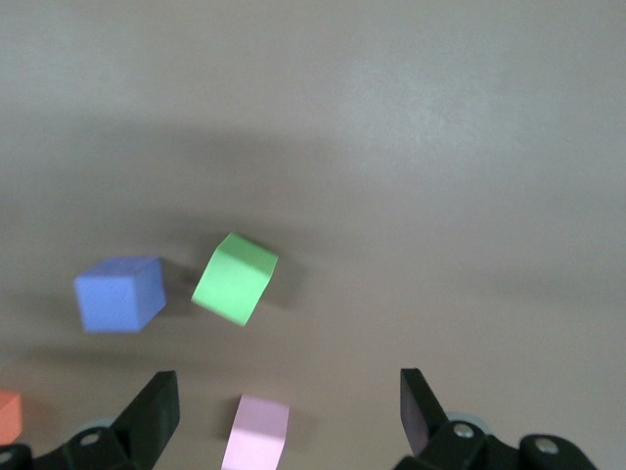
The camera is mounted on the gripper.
Could you tell me the side and height adjustment to line the gripper up with the pink block near <257, 438>? Reply in plain English.
Answer: It needs 5.2 cm to the left and 19.5 cm down.
For alignment with the green block near <236, 278>, would you move the gripper left or right? Reply in plain English.
Answer: Left.
Distance from the end of the fingers to the purple block near <120, 294>, please. Reply in plain English.
Answer: The fingertips are 27.6 cm from the purple block near <120, 294>.
how far do the fingers have to go forward to get to the green block near <236, 278>
Reply in plain English.
Answer: That'd be 20.3 cm.
